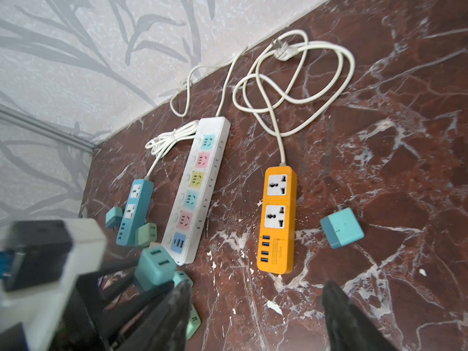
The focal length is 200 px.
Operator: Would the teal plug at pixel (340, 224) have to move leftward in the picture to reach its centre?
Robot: yes
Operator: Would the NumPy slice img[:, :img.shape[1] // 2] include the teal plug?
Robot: no
